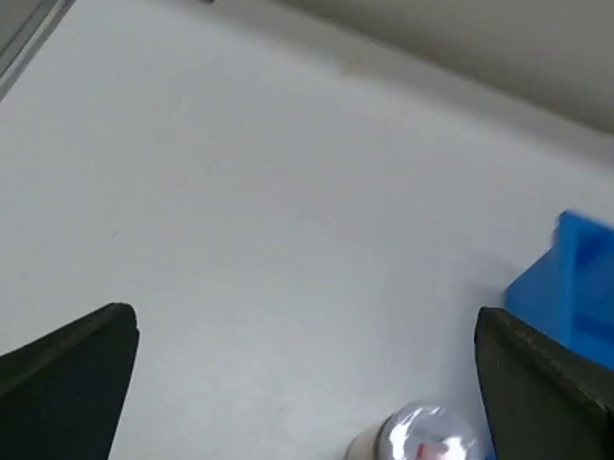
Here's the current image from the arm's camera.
The distance from the camera to the spot at pixel (355, 302) is 49.8 cm.
Of the spot at pixel (159, 406) and the spot at pixel (476, 299), the one nearer the lens is the spot at pixel (159, 406).
Of the spot at pixel (579, 170) and the spot at pixel (191, 264), the one farther from the camera is the spot at pixel (579, 170).
From where the picture was taken, the spot at pixel (17, 210) is about 47.7 cm away.
Relative to the camera, the spot at pixel (395, 437) sits at a depth of 35.6 cm.
The vector from the spot at pixel (579, 170) to the spot at pixel (17, 210) has a length of 53.1 cm.
The distance of the spot at pixel (159, 406) from the spot at pixel (191, 264) is about 11.3 cm.
